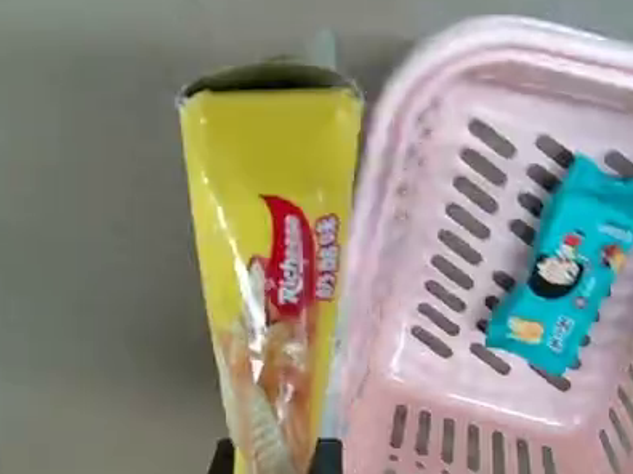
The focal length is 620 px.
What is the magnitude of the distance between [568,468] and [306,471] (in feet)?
1.12

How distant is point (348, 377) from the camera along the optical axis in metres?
0.31

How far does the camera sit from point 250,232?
0.372 ft

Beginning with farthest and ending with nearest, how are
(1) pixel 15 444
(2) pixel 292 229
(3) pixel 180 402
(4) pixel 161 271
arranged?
(1) pixel 15 444 > (3) pixel 180 402 > (4) pixel 161 271 > (2) pixel 292 229

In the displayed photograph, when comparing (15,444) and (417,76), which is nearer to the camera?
(417,76)

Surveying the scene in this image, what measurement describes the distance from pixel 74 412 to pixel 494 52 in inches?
17.88

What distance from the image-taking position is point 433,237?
0.41m

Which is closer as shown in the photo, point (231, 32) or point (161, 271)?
point (231, 32)

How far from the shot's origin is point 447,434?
41.0 cm

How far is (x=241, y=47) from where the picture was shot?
396 millimetres

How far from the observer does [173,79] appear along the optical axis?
1.351 ft

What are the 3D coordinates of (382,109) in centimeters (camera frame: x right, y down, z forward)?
(2.5, -4.9, 24.0)

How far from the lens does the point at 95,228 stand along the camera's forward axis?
46.0cm

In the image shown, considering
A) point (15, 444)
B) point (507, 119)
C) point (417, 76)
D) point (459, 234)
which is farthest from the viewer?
point (15, 444)

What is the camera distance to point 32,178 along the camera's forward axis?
0.46m

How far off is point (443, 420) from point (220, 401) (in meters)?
0.17

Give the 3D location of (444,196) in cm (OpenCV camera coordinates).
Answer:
(8.2, -2.6, 39.5)

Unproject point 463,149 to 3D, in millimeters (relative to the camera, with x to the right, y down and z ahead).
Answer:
(91, -54, 384)

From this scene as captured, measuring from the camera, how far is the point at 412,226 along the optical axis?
0.41m

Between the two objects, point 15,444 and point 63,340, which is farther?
point 15,444

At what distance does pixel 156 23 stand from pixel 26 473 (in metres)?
0.42

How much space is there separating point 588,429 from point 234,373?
37.4 cm

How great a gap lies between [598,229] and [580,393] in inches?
5.15
